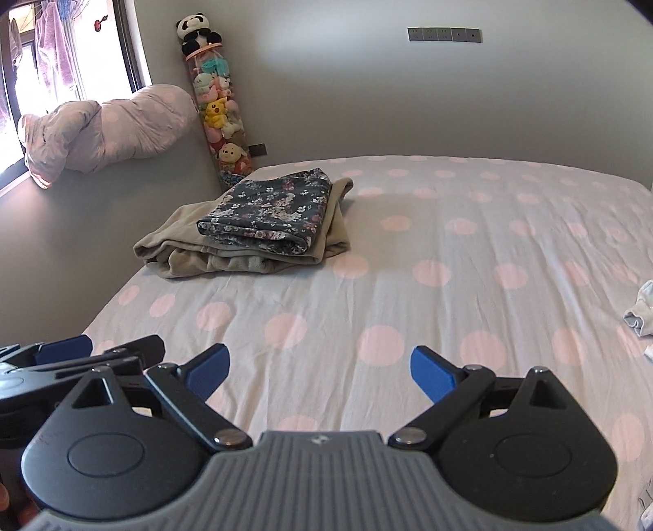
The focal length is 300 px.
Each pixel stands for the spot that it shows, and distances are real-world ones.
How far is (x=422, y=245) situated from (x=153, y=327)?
568mm

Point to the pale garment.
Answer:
(640, 314)

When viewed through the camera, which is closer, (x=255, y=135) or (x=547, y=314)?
(x=547, y=314)

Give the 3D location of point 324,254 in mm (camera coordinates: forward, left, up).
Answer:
(608, -7, 35)

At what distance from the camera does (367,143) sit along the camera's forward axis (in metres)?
1.778

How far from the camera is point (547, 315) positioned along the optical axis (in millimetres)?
383

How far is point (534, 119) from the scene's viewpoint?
4.184ft

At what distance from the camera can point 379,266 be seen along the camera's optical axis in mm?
558

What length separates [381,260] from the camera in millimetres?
572

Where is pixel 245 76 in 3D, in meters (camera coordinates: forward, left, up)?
(1.700, 0.511, 1.315)

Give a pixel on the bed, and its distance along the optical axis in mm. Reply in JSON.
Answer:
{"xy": [469, 244], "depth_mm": 561}

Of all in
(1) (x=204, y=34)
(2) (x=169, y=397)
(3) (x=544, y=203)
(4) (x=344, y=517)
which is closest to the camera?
(4) (x=344, y=517)

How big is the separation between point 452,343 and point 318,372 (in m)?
0.196

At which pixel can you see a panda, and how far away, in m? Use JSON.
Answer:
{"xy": [196, 33], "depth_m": 1.387}

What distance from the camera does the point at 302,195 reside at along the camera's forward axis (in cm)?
64.2

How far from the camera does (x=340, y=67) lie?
1.519 metres

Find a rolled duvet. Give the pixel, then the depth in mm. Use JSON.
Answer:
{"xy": [101, 127], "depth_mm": 987}

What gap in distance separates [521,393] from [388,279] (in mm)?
466

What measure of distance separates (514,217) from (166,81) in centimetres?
198.5

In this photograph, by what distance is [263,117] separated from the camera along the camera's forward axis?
1872mm

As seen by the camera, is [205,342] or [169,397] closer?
[169,397]
